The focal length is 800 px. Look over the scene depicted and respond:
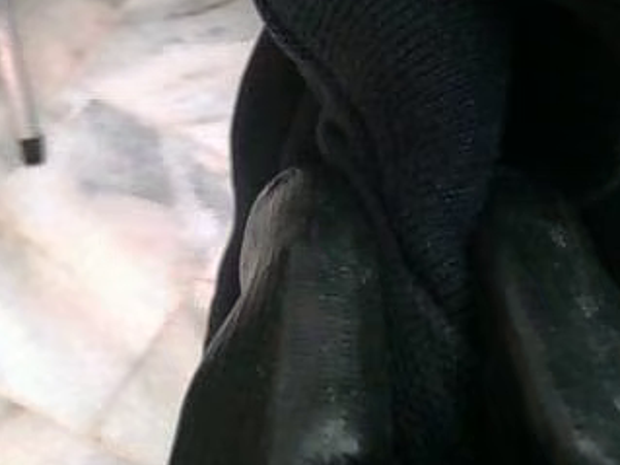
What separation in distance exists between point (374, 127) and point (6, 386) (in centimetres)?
77.7

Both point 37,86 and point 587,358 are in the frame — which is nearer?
point 587,358

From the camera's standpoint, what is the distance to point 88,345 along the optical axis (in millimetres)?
796

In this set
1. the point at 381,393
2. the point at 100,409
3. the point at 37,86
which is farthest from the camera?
the point at 37,86

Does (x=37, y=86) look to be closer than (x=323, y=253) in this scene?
No

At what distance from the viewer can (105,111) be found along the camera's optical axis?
93.4cm

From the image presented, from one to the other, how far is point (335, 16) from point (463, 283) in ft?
0.088

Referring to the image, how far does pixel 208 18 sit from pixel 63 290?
0.406 m

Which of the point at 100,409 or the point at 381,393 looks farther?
the point at 100,409

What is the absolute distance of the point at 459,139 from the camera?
7.1 cm

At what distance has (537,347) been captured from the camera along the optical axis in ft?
0.199

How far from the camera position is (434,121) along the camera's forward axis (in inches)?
2.76

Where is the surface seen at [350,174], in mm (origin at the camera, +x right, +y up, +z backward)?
(4, 6, -75)

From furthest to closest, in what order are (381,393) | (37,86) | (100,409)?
(37,86) → (100,409) → (381,393)

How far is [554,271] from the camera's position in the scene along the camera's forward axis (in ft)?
0.216

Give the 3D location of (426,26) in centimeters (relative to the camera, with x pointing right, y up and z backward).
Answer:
(1.0, 1.8, -6.8)

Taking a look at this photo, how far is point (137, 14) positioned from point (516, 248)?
1.018 metres

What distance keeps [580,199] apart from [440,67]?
23 mm

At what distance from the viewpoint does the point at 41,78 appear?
3.139ft

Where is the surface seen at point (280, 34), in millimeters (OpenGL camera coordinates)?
(-3, 19, -76)

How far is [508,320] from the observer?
0.208ft

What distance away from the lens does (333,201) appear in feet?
0.241

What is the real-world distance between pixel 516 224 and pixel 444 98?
13 mm
